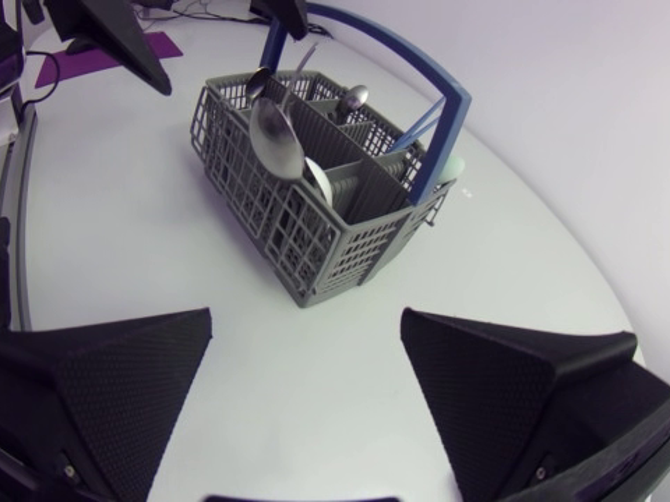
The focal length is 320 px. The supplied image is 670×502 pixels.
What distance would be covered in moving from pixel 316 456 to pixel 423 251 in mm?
264

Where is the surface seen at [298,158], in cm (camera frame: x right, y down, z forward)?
(-1.8, -4.5, 14.9)

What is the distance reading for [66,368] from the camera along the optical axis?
0.034 meters

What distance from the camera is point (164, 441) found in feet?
0.213

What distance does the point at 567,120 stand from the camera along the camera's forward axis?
51.6cm

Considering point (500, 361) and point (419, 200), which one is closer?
point (500, 361)

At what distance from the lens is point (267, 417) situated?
0.708ft

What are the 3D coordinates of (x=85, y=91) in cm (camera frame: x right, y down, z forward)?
(-44.5, -28.6, 38.5)

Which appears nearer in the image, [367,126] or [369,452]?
[369,452]

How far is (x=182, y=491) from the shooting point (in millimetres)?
158

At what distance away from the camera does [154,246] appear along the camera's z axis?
27.0 centimetres

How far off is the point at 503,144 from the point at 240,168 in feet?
2.166

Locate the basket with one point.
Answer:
[323, 188]

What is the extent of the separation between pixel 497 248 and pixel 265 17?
1.087 metres

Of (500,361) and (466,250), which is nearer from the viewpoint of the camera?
(500,361)

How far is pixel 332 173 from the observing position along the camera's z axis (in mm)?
244

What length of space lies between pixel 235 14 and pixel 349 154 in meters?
1.060

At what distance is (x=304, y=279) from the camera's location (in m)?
0.253
